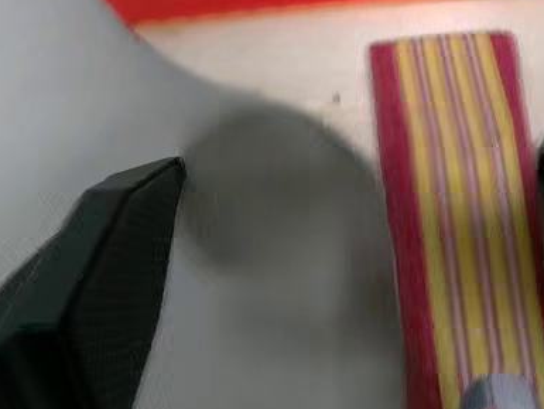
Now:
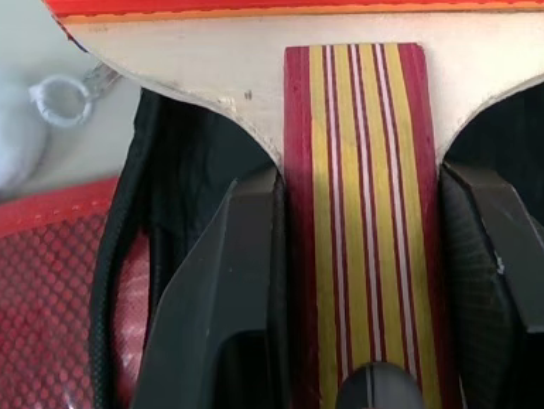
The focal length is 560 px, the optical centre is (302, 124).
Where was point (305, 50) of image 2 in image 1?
moved
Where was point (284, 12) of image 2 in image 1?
moved
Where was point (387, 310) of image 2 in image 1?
moved
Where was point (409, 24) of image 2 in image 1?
moved
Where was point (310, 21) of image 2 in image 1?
moved
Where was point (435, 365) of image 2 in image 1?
on the gripper
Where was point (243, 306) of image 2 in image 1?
on the gripper
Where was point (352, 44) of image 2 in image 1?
moved
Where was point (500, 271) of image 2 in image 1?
on the gripper
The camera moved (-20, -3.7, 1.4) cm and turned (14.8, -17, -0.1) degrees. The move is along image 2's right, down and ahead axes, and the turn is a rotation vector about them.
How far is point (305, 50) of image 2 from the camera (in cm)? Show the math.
Same point in image 1: it moved, so can't triangulate
Depth ≈ 10.1 cm
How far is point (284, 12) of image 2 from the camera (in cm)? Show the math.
Same point in image 1: it moved, so can't triangulate
Depth ≈ 10.7 cm
